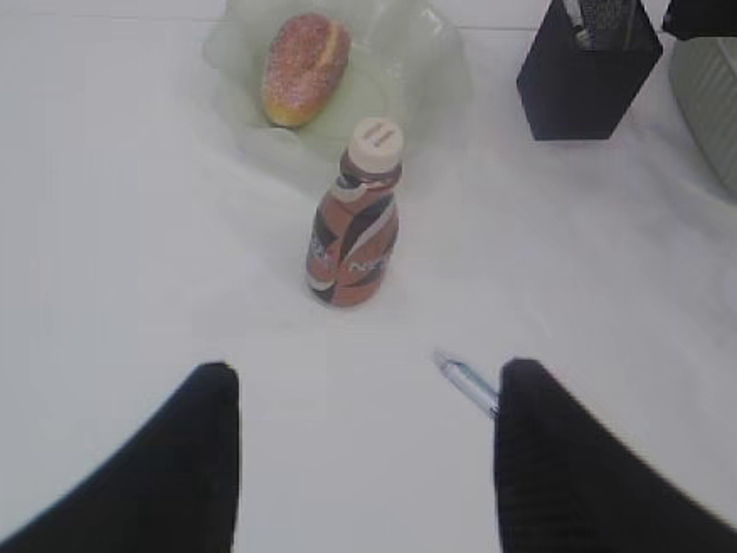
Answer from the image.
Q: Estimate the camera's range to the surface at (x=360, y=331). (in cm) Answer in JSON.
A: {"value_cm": 59.6}
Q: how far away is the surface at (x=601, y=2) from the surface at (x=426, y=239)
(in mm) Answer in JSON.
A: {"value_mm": 239}
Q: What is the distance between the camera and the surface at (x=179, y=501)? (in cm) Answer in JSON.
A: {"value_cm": 8.8}
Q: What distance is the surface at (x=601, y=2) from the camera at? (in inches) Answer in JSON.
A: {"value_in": 25.8}
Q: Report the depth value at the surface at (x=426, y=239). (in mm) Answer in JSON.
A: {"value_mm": 643}
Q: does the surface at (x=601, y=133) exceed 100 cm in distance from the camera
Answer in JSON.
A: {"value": false}
